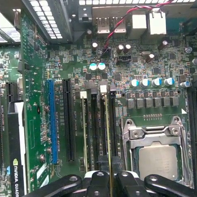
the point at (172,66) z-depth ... 19 cm
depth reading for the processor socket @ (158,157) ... 18 cm
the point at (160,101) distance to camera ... 18 cm
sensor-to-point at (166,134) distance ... 18 cm
